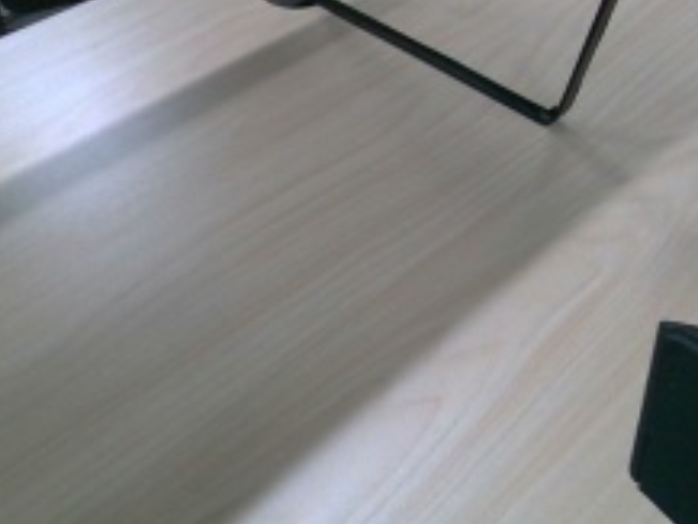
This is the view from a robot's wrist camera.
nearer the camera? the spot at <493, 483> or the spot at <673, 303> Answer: spot at <493, 483>
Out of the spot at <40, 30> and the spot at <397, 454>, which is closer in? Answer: spot at <397, 454>
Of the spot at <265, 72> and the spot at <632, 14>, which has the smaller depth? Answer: spot at <265, 72>
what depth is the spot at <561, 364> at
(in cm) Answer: 31.4
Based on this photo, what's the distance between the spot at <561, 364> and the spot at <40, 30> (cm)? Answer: 36.8
